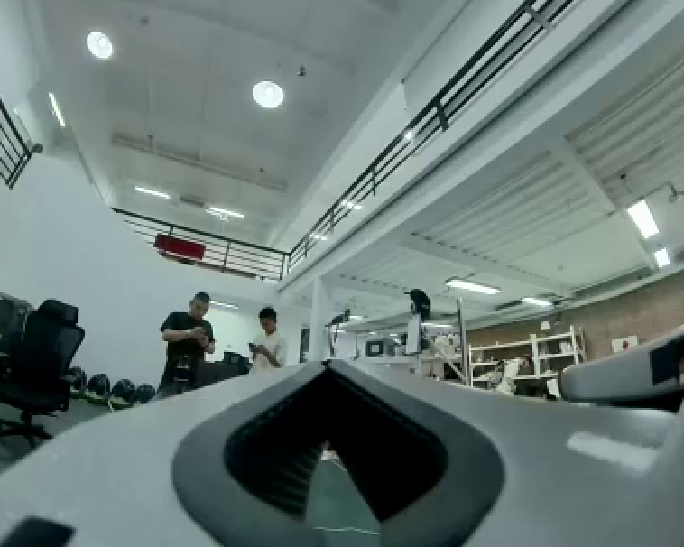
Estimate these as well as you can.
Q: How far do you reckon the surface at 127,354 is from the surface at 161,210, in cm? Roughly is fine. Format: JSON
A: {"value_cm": 665}
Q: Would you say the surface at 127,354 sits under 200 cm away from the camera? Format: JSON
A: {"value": false}
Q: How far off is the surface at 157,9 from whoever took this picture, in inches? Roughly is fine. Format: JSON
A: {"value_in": 103}
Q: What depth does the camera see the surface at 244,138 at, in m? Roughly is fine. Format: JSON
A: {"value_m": 5.55}
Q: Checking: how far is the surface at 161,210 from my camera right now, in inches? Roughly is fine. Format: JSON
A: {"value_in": 314}
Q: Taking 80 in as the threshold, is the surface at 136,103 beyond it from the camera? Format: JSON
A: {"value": true}
